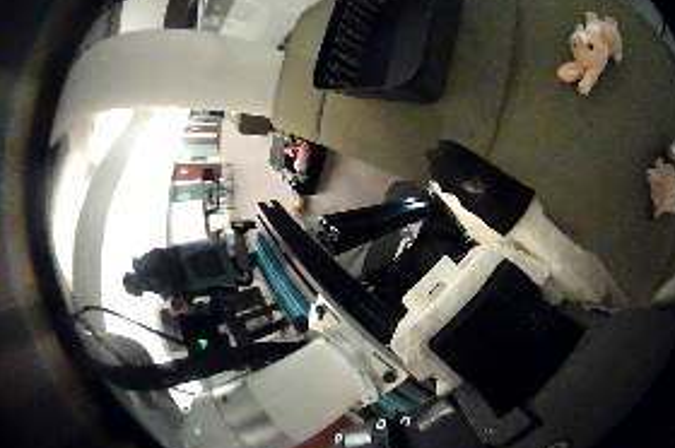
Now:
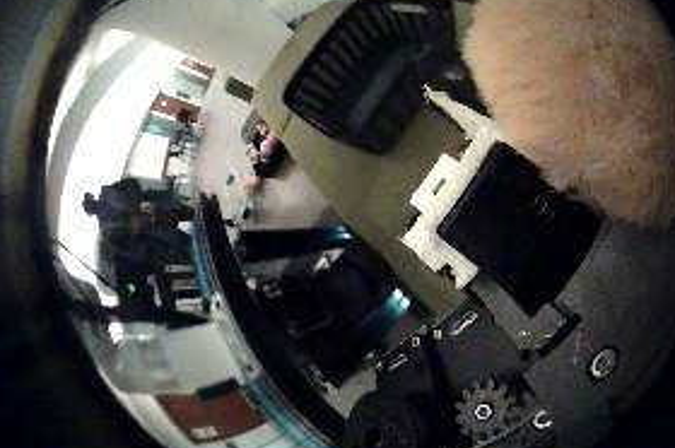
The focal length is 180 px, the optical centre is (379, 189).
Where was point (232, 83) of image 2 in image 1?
[245, 119]
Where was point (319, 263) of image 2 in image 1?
[401, 244]
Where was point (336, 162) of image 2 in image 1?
[389, 130]
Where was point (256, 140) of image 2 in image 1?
[289, 163]
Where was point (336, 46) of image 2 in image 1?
[345, 27]
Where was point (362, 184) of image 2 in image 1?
[427, 137]
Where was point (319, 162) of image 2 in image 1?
[370, 138]
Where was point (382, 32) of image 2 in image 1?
[380, 4]
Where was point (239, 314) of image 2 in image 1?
[355, 307]
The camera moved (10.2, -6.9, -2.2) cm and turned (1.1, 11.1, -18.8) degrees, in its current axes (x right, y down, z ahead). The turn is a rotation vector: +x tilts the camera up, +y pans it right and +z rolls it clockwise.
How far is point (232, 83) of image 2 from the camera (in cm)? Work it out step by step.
Match in image 1: (245, 119)
Lens distortion: too large to triangulate
Depth by eye: about 149.3 cm
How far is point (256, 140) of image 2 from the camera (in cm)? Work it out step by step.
Match in image 1: (289, 163)
Lens distortion: too large to triangulate
Depth by eye: about 137.5 cm
